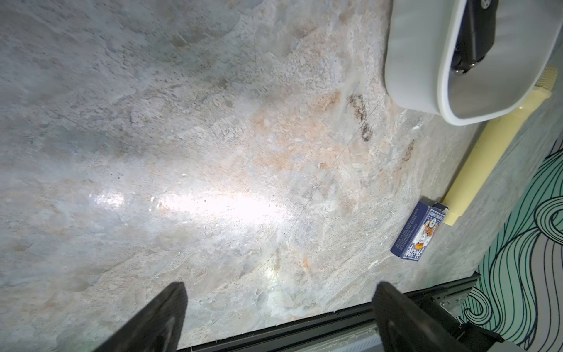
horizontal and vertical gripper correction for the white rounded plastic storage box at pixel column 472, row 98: Right by 21 centimeters; up by 6 centimeters
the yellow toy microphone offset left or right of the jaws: Right by 32 centimeters
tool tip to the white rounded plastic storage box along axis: 16 centimeters
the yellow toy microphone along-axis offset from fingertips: 22 centimeters
